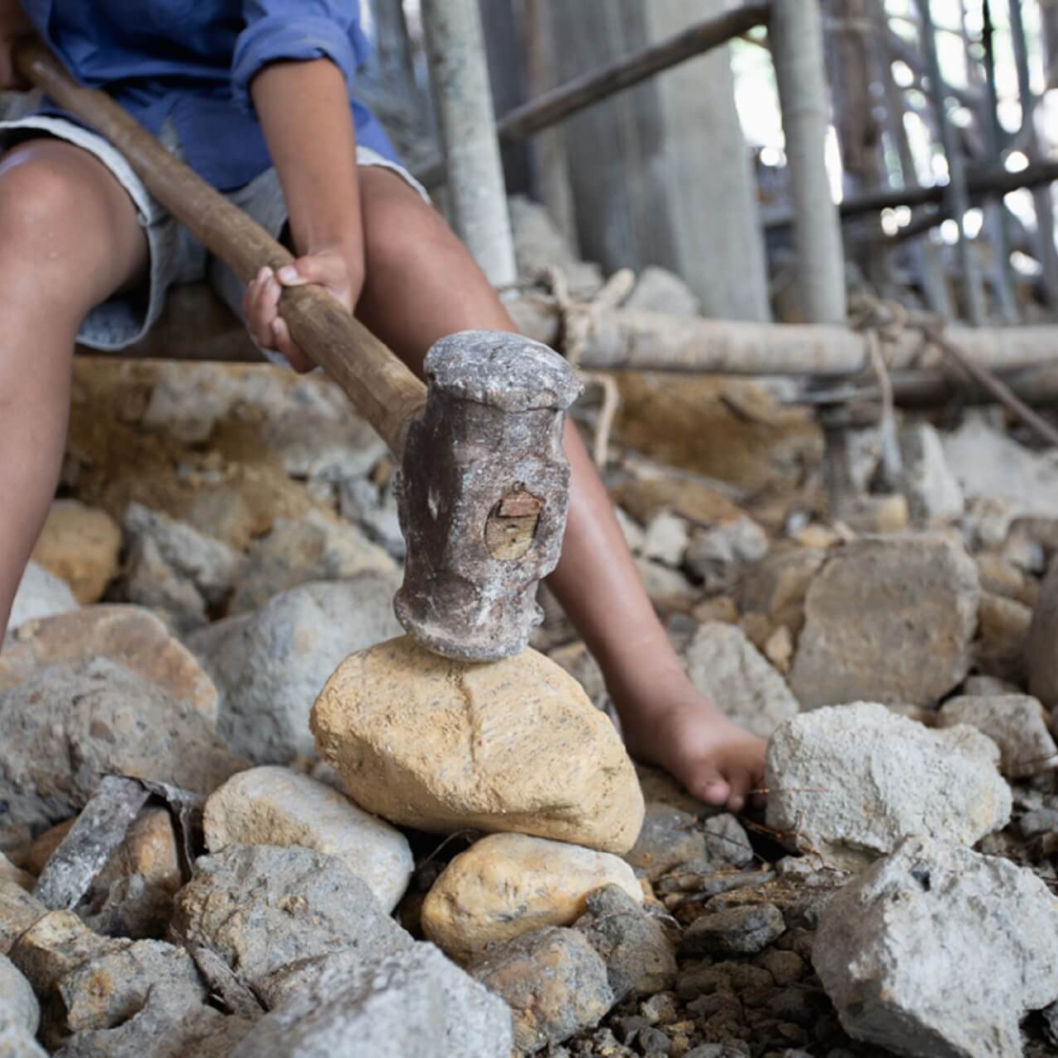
> From the point at (152, 509), how far is the gray limestone rock at pixel (97, 740)?
A string stretched from the point at (152, 509) to the gray limestone rock at pixel (97, 740) would measure 2.1 feet.
> Could you work out the distance between the large yellowish rock at pixel (477, 747) and the gray shorts at pixel (152, 216)?
The estimated distance from the gray shorts at pixel (152, 216) to the large yellowish rock at pixel (477, 747) is 1.9 feet.
> Depth of the large yellowish rock at pixel (477, 747) from the viewer?
The large yellowish rock at pixel (477, 747) has a depth from the camera of 3.6 feet.
> Assess if the gray limestone rock at pixel (97, 740) is at a larger distance from the camera than the point at (152, 509). Answer yes or no.
No
